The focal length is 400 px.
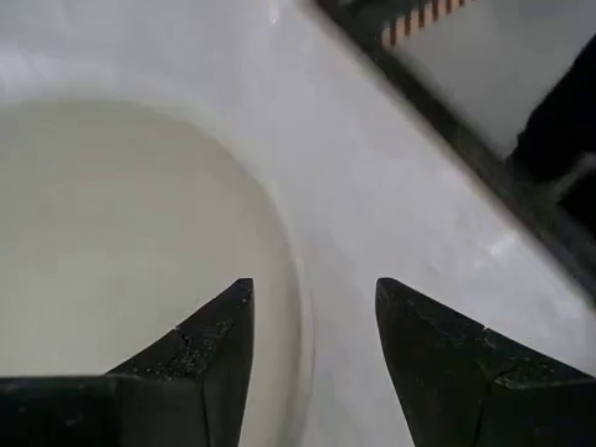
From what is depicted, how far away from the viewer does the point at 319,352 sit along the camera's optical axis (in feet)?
0.539

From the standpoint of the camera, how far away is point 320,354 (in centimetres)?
16.4

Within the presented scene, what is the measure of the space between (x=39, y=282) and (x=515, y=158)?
231 millimetres

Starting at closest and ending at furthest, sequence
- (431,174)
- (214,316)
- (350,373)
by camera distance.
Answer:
1. (214,316)
2. (350,373)
3. (431,174)

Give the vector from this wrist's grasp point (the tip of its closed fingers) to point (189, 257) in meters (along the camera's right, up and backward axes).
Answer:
(-0.054, 0.005, -0.070)

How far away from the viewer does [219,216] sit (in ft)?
0.617

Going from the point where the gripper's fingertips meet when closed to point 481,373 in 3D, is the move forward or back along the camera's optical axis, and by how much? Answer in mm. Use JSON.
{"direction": "back", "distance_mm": 49}

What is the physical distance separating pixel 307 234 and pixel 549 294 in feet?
0.349

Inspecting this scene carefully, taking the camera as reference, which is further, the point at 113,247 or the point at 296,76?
the point at 296,76

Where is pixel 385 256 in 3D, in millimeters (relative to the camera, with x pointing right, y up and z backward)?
(39, -15, -182)

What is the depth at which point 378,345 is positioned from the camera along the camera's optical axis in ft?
0.545

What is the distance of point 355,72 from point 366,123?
0.114 feet

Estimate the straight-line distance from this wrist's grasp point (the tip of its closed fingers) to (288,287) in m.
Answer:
0.065

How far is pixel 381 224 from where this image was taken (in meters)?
0.189

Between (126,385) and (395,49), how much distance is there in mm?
236

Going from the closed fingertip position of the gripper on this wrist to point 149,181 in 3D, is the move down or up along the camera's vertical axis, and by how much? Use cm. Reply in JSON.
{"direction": "up", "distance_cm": 4.1}

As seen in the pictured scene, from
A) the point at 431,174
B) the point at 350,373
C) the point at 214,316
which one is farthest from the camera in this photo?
the point at 431,174

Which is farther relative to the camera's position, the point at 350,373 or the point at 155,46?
the point at 155,46

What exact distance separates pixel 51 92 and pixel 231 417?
0.218 meters

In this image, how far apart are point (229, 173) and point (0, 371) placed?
13.0cm

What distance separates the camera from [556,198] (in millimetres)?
189

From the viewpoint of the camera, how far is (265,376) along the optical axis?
0.158m

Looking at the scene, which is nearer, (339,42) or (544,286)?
(544,286)

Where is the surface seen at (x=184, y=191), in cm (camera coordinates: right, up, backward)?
(-5.5, 1.5, -19.3)

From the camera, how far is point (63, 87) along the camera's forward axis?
0.218 metres

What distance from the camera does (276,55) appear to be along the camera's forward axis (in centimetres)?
23.1

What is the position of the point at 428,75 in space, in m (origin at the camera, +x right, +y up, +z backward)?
(0.071, 0.081, -0.222)
